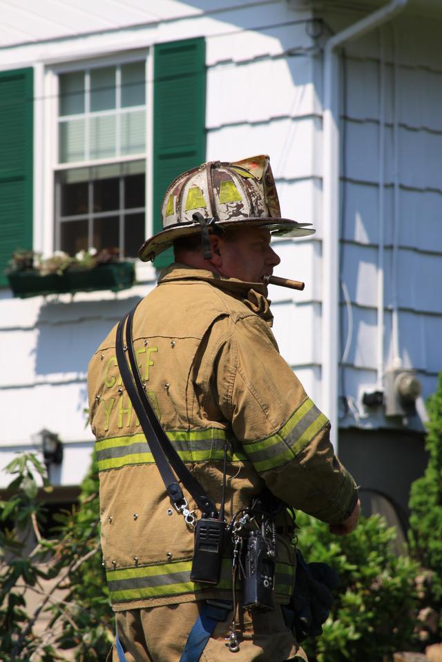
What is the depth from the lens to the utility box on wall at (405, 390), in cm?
1522.7
